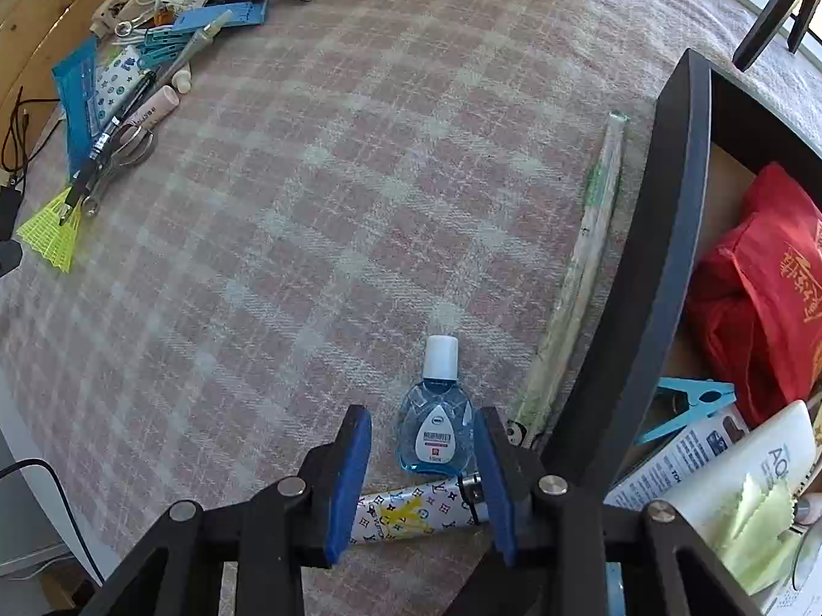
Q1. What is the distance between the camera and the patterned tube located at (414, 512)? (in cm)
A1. Depth: 13.5 cm.

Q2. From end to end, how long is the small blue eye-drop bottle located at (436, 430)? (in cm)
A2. My estimate is 5.3 cm.

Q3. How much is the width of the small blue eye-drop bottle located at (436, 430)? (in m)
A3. I'd estimate 0.027 m.

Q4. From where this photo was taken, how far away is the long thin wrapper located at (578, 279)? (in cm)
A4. I'd estimate 14.9 cm.

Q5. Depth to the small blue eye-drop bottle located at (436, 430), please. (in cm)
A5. The small blue eye-drop bottle located at (436, 430) sits about 13.5 cm away.

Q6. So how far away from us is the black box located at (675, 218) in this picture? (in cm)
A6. 10.3 cm, roughly.

